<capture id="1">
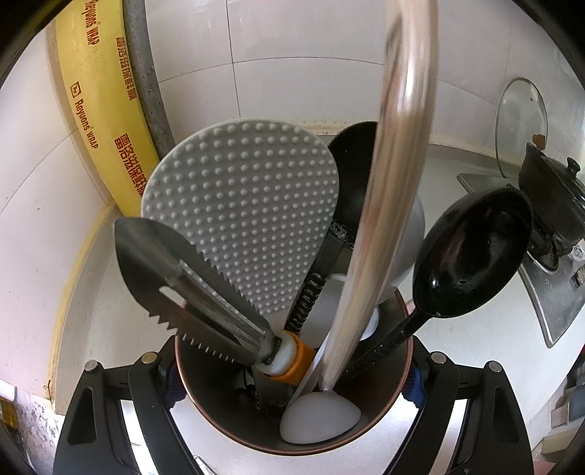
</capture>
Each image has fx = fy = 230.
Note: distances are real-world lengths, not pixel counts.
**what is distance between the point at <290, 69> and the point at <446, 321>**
~49.2 cm

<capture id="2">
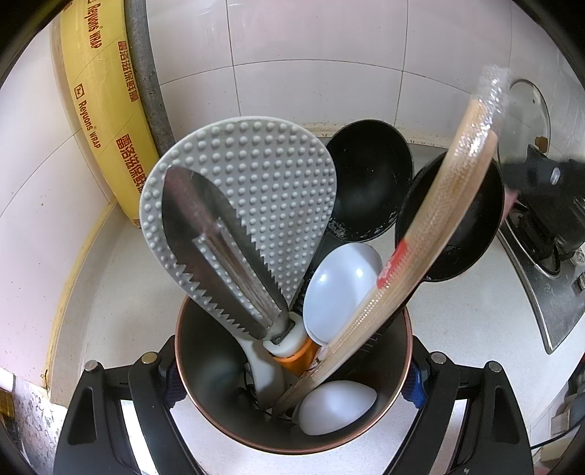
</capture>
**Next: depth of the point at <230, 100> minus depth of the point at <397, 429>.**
~24.7 cm

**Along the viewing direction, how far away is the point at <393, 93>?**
~35.4 cm

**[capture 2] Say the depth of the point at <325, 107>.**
~40.1 cm

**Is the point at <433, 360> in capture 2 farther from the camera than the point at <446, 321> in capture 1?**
no

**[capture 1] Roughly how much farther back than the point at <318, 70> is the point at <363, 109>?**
~6.3 cm

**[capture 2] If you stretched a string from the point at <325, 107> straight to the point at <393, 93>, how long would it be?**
~15.3 cm

